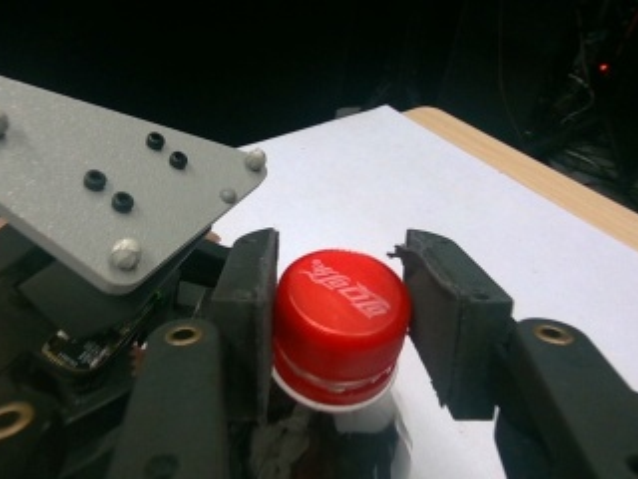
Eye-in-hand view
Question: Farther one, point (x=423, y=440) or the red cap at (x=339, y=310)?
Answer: Point (x=423, y=440).

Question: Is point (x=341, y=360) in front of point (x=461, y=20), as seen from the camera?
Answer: Yes.

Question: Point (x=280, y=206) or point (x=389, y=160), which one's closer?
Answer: Point (x=280, y=206) is closer.

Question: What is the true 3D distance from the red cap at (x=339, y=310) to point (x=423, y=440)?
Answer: They're about 22.6 centimeters apart.

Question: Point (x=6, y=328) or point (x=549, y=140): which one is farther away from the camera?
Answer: Point (x=549, y=140) is more distant.

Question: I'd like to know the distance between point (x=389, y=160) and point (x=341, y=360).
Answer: I get 46.5 centimeters.

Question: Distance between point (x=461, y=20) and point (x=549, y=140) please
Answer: approx 68.3 centimeters

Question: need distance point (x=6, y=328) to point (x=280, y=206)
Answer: Approximately 35.5 centimeters.

